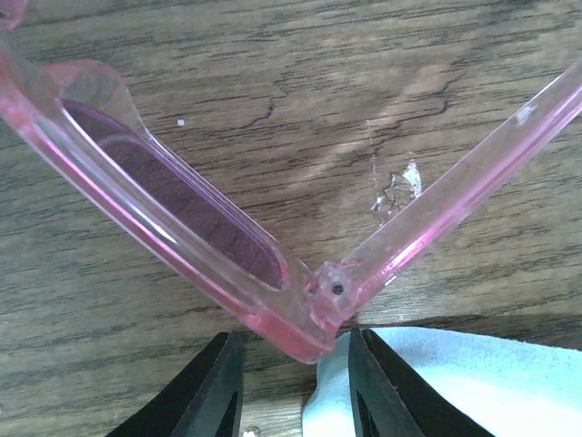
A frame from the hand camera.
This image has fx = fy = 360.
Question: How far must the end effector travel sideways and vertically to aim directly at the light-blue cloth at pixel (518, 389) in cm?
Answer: 6.4 cm right / 1.6 cm down

